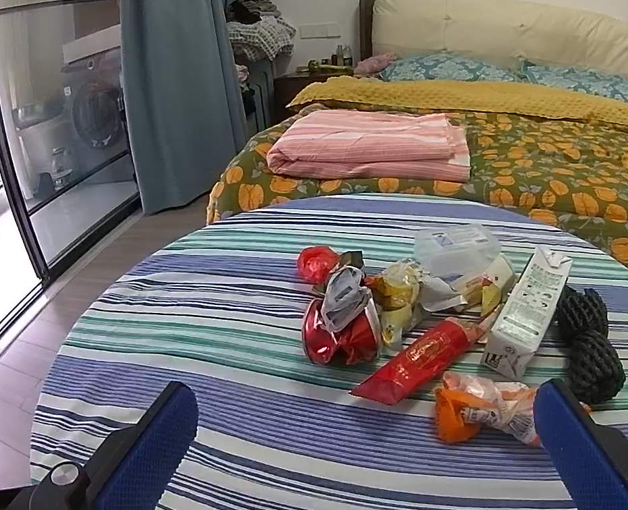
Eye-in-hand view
How far is point column 177, row 447 located from point column 107, row 124, in mm? Number only.
Answer:
2587
What's the range from the camera to point column 162, row 476, in mm? Number only.
Answer:
88
How far is point column 107, row 212 from me, looking through this camera, in mm? Number only.
Answer:
1884
I'd like to know the distance between point column 162, row 476 and point column 381, row 109. (Unit: mm) Number only.
Answer:
1181
I need to know which is nearer the camera, point column 107, row 124 or point column 381, row 109.
Answer:
point column 381, row 109
Given point column 316, row 307 and point column 177, row 447, return the one farther from the camera.
Answer:
point column 316, row 307
What's the camera depth reading for point column 302, row 284, in mm? Number only.
Answer:
448
What's the as-the-crow-flies distance from point column 316, row 307 to point column 302, row 284, in mm? Number only.
Answer:
122
